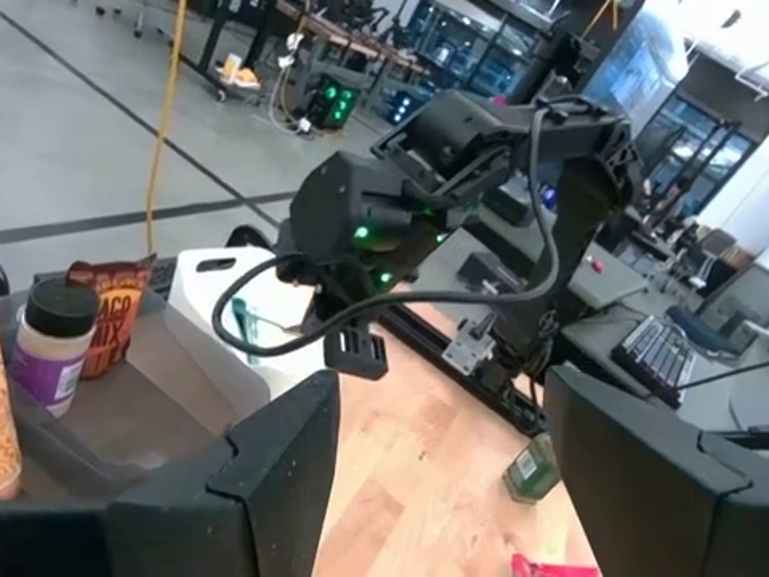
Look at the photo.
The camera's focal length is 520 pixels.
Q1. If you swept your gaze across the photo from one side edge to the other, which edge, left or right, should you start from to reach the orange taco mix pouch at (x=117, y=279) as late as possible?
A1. right

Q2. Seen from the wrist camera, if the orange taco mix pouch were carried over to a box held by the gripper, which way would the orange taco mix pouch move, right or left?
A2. right

